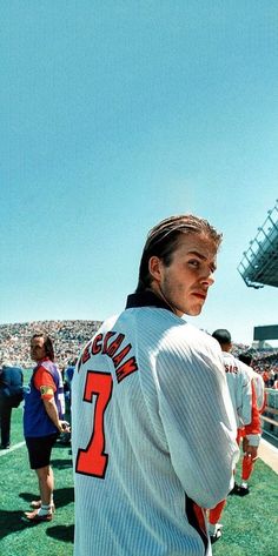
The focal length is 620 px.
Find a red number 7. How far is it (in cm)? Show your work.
Location: (97, 439)
Edge pixels: (92, 474), (100, 373)
Size in pixels = √((100 − 92)² + (474 − 373)²) = 101 px
Physical size ≈ 24.9 cm
Distance = focal length × physical size ÷ size in pixels = 620 × 24.9 ÷ 101 = 152.9 cm
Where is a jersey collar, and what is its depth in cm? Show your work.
Location: (146, 300)
Edge pixels: (127, 299), (169, 306)
Size in pixels = √((169 − 127)² + (306 − 299)²) = 43 px
Physical size ≈ 10.6 cm
Distance = focal length × physical size ÷ size in pixels = 620 × 10.6 ÷ 43 = 152.8 cm
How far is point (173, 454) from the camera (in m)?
1.35
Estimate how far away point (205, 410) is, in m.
1.36
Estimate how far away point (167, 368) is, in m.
1.37
